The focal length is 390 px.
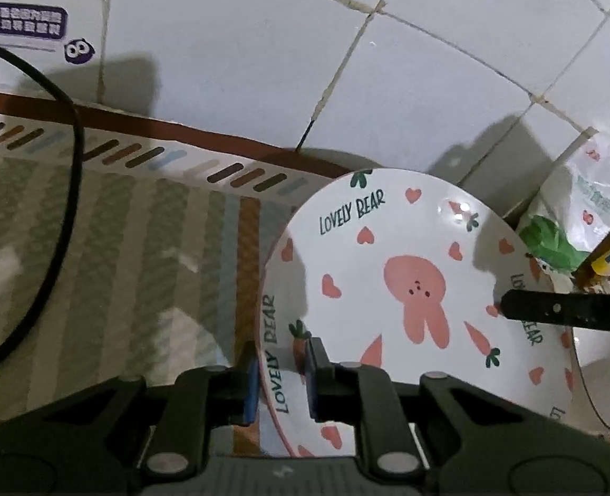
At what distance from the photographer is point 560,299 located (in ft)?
0.613

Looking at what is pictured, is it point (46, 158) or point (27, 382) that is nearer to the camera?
point (27, 382)

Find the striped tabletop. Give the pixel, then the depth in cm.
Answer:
(12, 248), 16.7 cm

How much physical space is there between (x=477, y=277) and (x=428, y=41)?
0.496 ft

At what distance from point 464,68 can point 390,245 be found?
0.449 feet

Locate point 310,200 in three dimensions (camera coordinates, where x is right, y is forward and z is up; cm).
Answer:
(0.3, 18.1, 2.2)

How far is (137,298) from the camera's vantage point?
18.8cm

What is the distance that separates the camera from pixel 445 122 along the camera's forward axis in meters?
0.276

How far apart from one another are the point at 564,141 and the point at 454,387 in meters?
0.311

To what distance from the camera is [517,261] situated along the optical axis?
229 millimetres

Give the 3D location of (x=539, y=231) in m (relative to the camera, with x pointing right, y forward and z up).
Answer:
(0.233, 0.342, 0.018)

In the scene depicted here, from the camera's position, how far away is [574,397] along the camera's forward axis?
220 mm

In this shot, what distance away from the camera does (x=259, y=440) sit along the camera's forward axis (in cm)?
17.5

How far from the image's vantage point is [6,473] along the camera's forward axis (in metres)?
0.045

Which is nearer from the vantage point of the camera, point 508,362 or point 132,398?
point 132,398

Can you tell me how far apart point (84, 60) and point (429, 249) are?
0.245 meters

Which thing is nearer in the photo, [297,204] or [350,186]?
[350,186]

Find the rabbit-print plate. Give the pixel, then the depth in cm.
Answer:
(407, 301), 20.8 cm

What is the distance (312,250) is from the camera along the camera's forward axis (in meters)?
0.186
